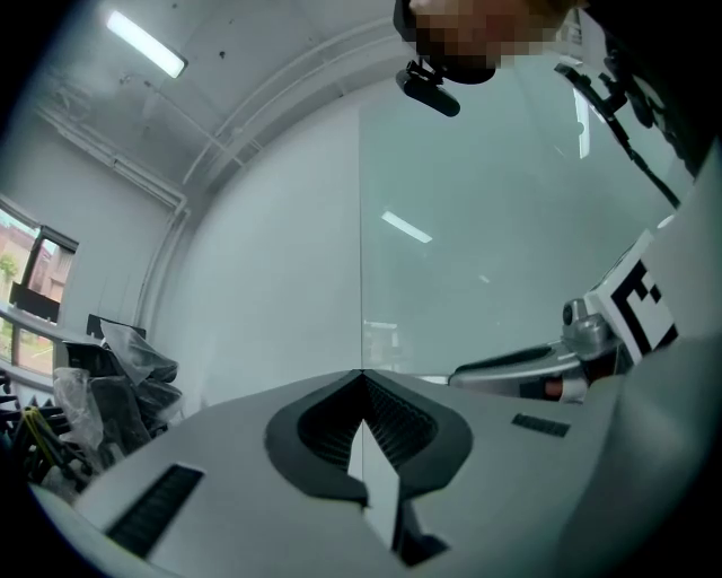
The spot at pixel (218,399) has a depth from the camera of 24.2 inches.
